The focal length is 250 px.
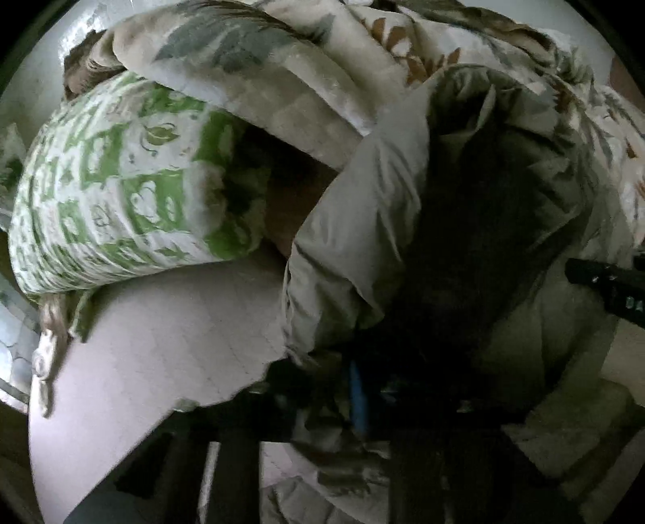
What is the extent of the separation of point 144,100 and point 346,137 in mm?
135

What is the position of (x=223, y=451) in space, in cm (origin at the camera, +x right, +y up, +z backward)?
(-2.6, -4.6, -4.9)

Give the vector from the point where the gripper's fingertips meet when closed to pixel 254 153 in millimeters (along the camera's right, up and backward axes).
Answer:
(-47, 122, -26)

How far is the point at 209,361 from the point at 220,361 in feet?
0.037

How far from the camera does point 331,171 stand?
188 millimetres

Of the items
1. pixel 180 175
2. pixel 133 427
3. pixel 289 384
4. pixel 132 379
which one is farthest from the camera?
pixel 132 379

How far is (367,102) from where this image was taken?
0.416 ft

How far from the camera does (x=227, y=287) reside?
0.255 metres

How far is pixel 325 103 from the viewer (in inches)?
4.89

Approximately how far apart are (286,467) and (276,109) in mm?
253

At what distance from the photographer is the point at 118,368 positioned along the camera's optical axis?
0.651 ft

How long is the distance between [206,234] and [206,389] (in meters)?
0.149

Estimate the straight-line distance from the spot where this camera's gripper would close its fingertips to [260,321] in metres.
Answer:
0.123

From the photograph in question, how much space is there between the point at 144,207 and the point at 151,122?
0.171ft

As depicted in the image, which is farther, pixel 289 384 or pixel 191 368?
pixel 191 368

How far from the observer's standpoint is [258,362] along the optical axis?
0.694ft

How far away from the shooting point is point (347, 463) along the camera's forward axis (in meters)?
0.097

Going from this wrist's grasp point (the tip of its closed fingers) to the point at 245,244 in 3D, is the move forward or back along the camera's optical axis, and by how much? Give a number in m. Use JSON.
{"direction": "forward", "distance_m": 0.027}

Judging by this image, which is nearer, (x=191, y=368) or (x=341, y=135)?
(x=341, y=135)

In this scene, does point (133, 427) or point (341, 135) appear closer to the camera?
point (341, 135)

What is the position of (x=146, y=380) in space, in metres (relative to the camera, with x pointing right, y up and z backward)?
(-0.181, -0.109, -0.193)

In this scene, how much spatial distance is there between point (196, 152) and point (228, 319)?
170 millimetres

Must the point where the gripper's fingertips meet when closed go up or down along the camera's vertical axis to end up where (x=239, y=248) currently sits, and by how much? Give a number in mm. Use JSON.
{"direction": "up", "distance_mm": 53}

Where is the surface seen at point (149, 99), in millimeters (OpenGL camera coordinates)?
(-106, 109, -95)

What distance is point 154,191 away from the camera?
0.352 ft

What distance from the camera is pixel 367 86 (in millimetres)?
125

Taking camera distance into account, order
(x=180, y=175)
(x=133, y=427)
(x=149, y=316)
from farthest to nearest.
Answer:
1. (x=149, y=316)
2. (x=133, y=427)
3. (x=180, y=175)
